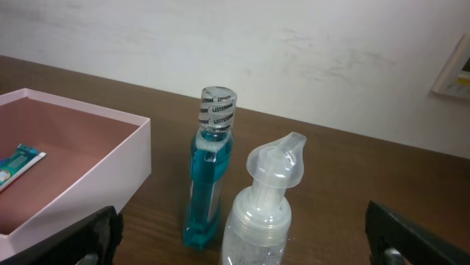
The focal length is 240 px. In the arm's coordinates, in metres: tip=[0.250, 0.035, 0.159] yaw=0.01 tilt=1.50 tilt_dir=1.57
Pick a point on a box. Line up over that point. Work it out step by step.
Box: at (93, 169)
Going straight down, the gripper lands: below the image
Error right in the image ≈ -0.118 m
Error up in the image ≈ 0.109 m
Image right, in the arm's axes = (cos(yaw), sin(yaw)) = (cos(0.01), sin(0.01)) = (1.000, 0.010)
Image up, in the arm's axes = (-sin(yaw), cos(yaw)) = (-0.010, 1.000)
Move = error right × image right + error up × image up = -0.118 × (1.000, 0.010) + 0.109 × (-0.010, 1.000) = (-0.119, 0.108) m
New position = tip + move = (0.250, 0.035) + (-0.119, 0.108) = (0.131, 0.143) m
Distance to move = √((-0.119)² + 0.108²) = 0.161 m
Lined up before the move (within 0.02 m)? 0.161 ≥ 0.02, so no
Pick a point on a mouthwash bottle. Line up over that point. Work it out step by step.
Mouthwash bottle: at (213, 140)
Going straight down, the gripper lands: below the image
Error right in the image ≈ -0.012 m
Error up in the image ≈ 0.114 m
Image right, in the arm's axes = (cos(yaw), sin(yaw)) = (cos(0.01), sin(0.01)) = (1.000, 0.010)
Image up, in the arm's axes = (-sin(yaw), cos(yaw)) = (-0.010, 1.000)
Move = error right × image right + error up × image up = -0.012 × (1.000, 0.010) + 0.114 × (-0.010, 1.000) = (-0.013, 0.114) m
New position = tip + move = (0.250, 0.035) + (-0.013, 0.114) = (0.237, 0.149) m
Distance to move = √((-0.013)² + 0.114²) = 0.115 m
Lined up before the move (within 0.02 m)? 0.115 ≥ 0.02, so no
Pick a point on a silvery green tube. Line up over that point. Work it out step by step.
Silvery green tube: at (26, 157)
Going straight down, the gripper lands: below the image
Error right in the image ≈ -0.263 m
Error up in the image ≈ 0.201 m
Image right, in the arm's axes = (cos(yaw), sin(yaw)) = (cos(0.01), sin(0.01)) = (1.000, 0.010)
Image up, in the arm's axes = (-sin(yaw), cos(yaw)) = (-0.010, 1.000)
Move = error right × image right + error up × image up = -0.263 × (1.000, 0.010) + 0.201 × (-0.010, 1.000) = (-0.265, 0.198) m
New position = tip + move = (0.250, 0.035) + (-0.265, 0.198) = (-0.015, 0.233) m
Distance to move = √((-0.265)² + 0.198²) = 0.331 m
Lined up before the move (within 0.02 m)? 0.331 ≥ 0.02, so no
